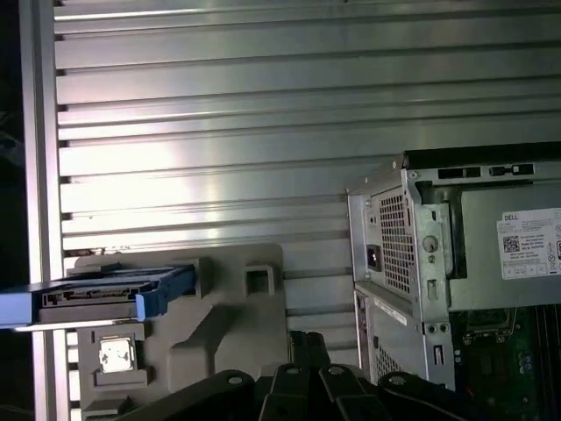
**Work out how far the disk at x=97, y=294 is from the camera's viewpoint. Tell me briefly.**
Close to 21.5 centimeters.

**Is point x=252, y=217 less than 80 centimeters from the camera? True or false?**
True.

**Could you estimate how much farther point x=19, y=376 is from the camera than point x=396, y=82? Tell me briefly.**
79.6 centimeters behind.

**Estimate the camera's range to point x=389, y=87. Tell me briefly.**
The camera is 38.5 centimeters from point x=389, y=87.

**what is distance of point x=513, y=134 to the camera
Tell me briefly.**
Looks like 38.5 centimeters.

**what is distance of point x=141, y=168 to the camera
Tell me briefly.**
Looks like 37.5 centimeters.

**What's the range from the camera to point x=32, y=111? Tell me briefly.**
Around 37.2 centimeters.

